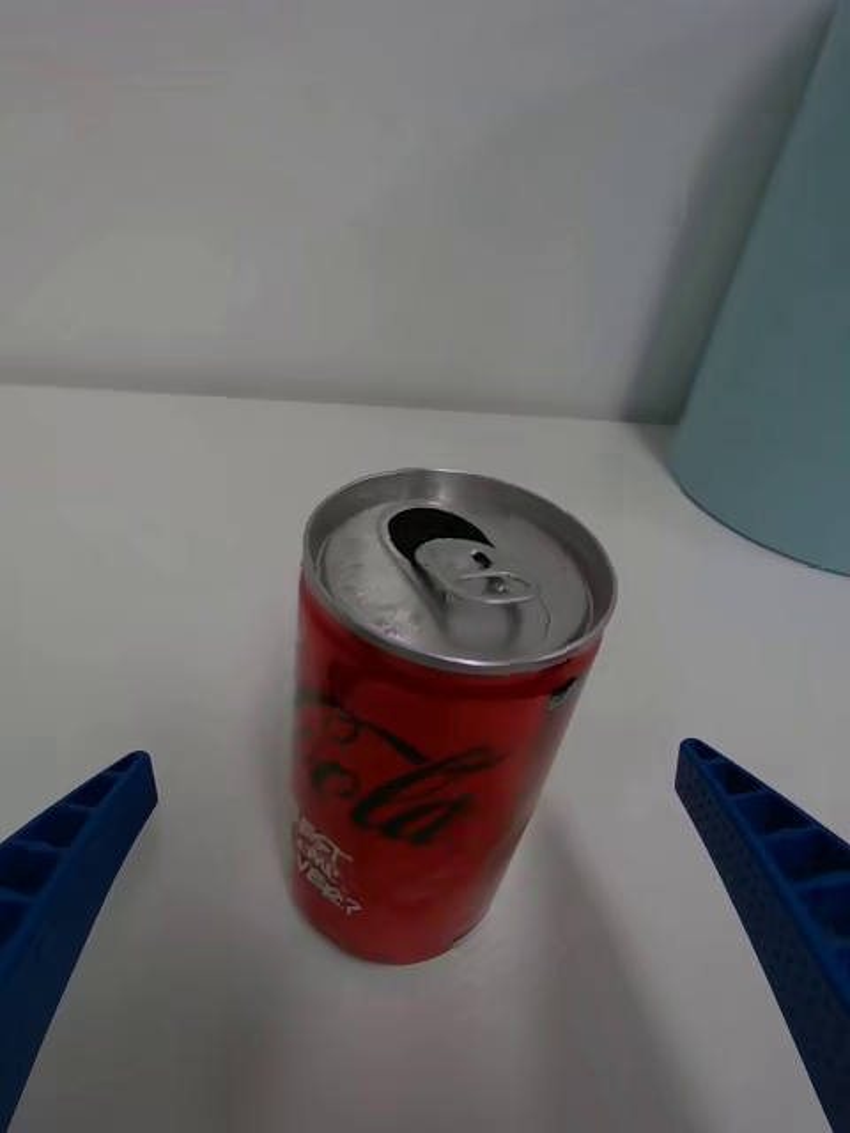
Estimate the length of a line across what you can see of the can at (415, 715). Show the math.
Actual size ≈ 4.7 cm
Edges: (296, 711), (567, 722)
Size in pixels = sqrt((567 - 296)^2 + (722 - 711)^2) = 271 px
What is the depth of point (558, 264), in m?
0.359
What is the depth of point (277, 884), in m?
0.168
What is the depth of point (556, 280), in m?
0.365
